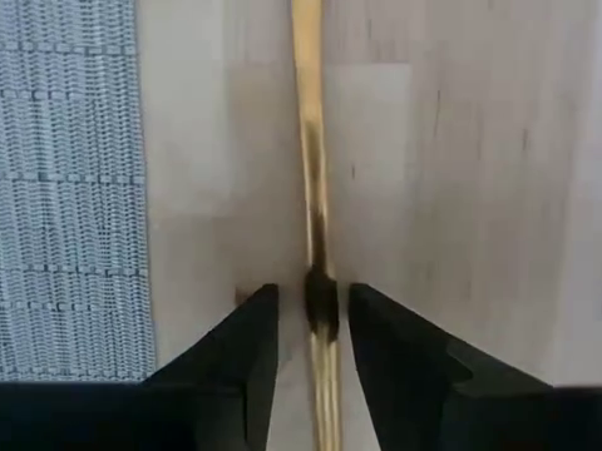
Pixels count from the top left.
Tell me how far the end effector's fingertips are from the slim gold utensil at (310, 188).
Measured at the fingertips, my distance to the slim gold utensil at (310, 188) is 3cm.
